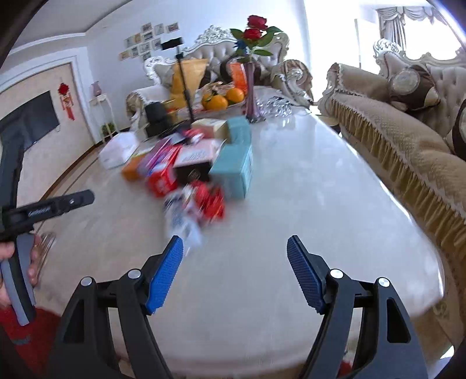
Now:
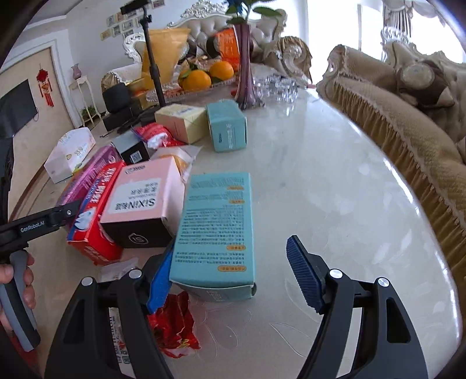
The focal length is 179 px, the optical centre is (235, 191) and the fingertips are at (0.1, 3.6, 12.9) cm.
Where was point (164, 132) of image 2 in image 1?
[202, 133]
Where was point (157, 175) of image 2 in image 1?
[204, 147]
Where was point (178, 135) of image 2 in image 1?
[209, 136]
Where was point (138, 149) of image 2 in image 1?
[184, 142]
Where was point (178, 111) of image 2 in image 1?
[208, 122]
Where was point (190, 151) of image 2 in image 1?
[218, 142]
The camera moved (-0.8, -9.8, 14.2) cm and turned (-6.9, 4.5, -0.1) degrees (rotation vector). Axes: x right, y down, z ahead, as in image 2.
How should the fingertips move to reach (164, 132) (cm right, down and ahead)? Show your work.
Match in image 1: (202, 133)
Lens distortion: small
Corrected for the turn = (202, 133) rotated by (6.9, -4.5, 0.1) degrees = (185, 107)
Parallax in y = 107 - 132 = -25 px
Pixels from centre = 107 - 191 = -84 px
Depth = (focal length * move down - pixels from centre * move ahead) / parallax = (179 * (-9.8) - (-84) * 14.2) / (-25) = (-1754.2 - (-1192.8)) / (-25) = -561.4 / (-25) = 22.5 cm
Right of the camera ~ -9.9 cm
Down from the camera ~ -8.1 cm
Offset = (right, down, depth) - fingertips = (-9.9, -8.1, 22.5) - (0.1, 3.6, 12.9) = (-10.0, -11.7, 9.6) cm
Would closing now pinch that exact spot? no
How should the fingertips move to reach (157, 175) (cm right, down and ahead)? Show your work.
Match in image 1: (204, 147)
Lens distortion: small
Corrected for the turn = (204, 147) rotated by (6.9, -4.5, 0.1) degrees = (188, 122)
Parallax in y = 122 - 175 = -53 px
Pixels from centre = 122 - 191 = -69 px
Depth = (focal length * move down - pixels from centre * move ahead) / parallax = (179 * (-9.8) - (-69) * 14.2) / (-53) = (-1754.2 - (-979.8)) / (-53) = -774.4 / (-53) = 14.6 cm
Right of the camera ~ -6.8 cm
Down from the camera ~ -1.4 cm
Offset = (right, down, depth) - fingertips = (-6.8, -1.4, 14.6) - (0.1, 3.6, 12.9) = (-6.9, -5.0, 1.7) cm
Would closing now pinch that exact spot? no
